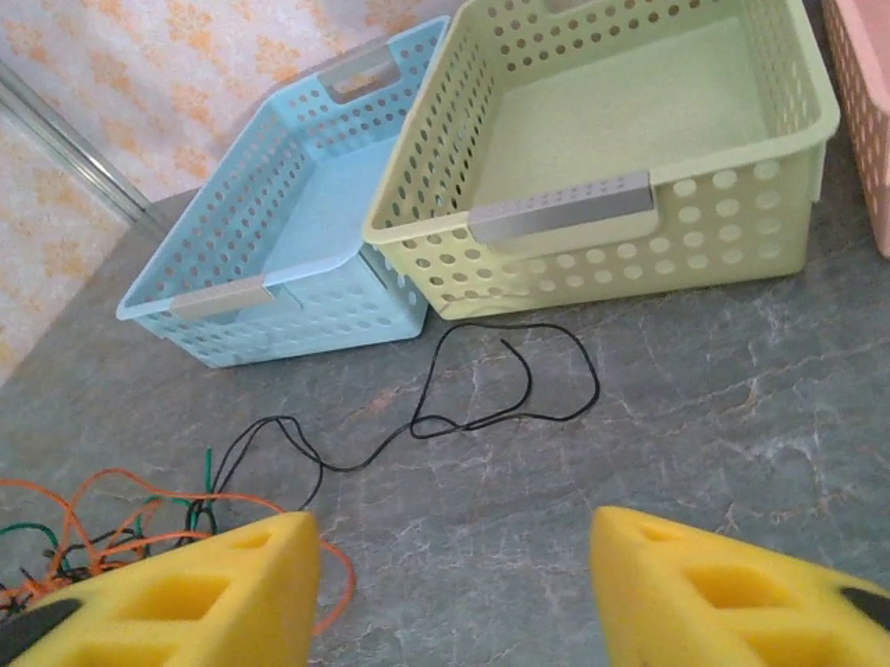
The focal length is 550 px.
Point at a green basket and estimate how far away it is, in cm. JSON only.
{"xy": [594, 152], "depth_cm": 37.4}
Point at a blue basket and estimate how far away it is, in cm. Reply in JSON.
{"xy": [276, 292], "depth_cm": 30.7}
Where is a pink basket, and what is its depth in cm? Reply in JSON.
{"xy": [857, 21], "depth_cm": 21.7}
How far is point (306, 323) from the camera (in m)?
0.343
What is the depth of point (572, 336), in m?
0.285
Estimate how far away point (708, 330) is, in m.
0.256
